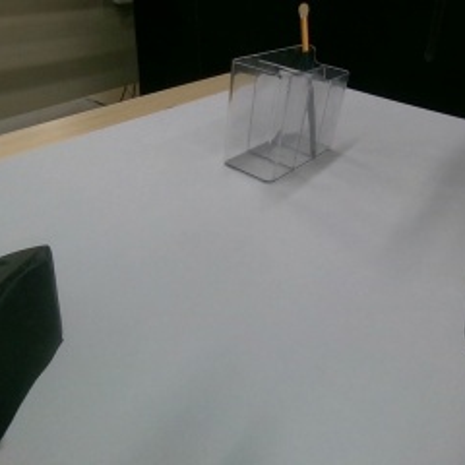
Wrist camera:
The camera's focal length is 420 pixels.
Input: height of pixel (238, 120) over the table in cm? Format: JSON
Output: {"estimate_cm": 5.1}
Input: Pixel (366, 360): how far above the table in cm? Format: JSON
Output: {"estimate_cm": 0.0}
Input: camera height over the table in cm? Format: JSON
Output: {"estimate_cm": 19.0}
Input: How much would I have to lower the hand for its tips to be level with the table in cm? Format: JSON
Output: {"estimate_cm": 11.9}
